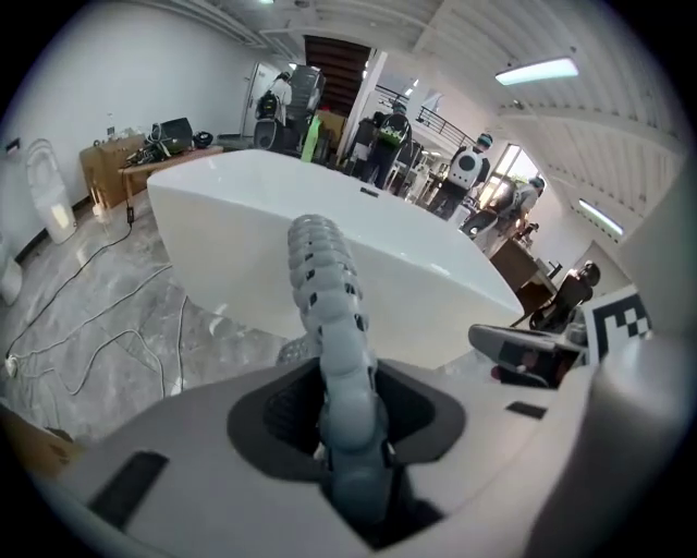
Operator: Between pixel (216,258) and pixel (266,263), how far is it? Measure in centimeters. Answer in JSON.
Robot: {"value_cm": 17.8}
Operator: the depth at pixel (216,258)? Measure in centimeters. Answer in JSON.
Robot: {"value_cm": 41.4}
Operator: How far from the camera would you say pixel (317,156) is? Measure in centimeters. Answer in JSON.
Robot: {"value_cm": 239.6}
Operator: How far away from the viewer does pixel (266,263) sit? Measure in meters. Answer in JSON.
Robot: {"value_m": 0.408}
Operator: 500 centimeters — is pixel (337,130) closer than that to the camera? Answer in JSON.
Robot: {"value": true}
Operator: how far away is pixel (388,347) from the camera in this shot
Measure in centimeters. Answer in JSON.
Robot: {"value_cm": 66.5}
